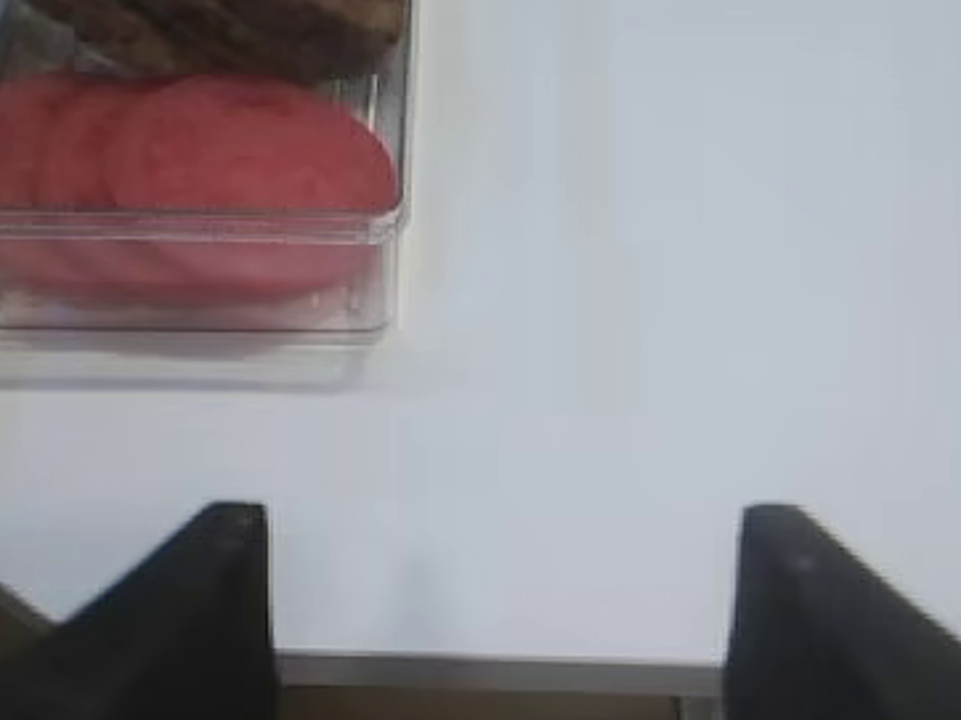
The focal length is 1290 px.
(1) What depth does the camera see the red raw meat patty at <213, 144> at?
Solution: The camera is 36.9 cm from the red raw meat patty at <213, 144>.
